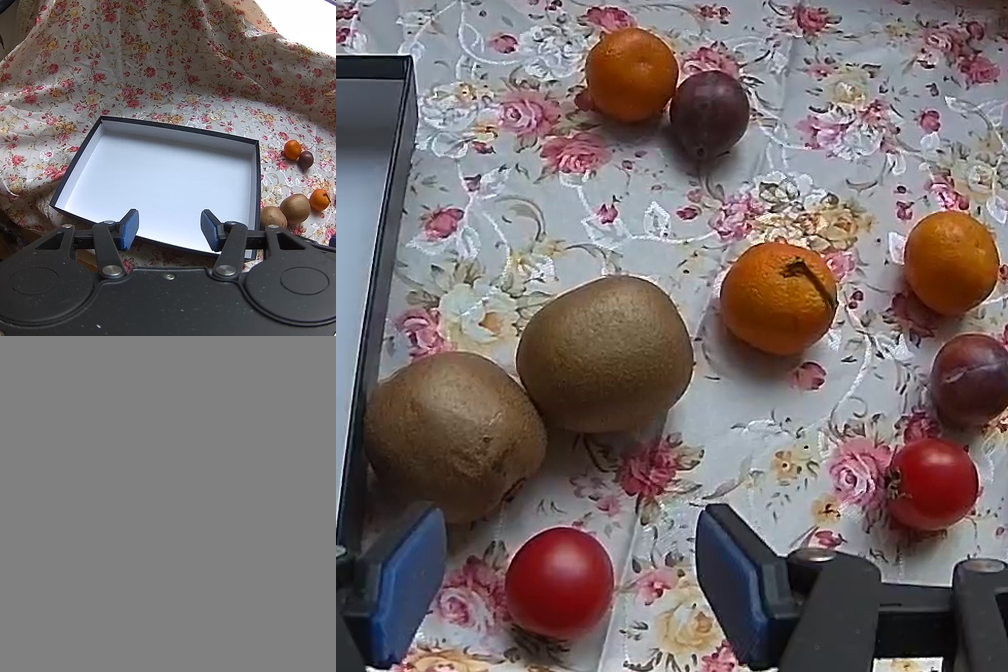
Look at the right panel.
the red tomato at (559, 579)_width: 3.3 cm
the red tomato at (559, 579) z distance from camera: 21.7 cm
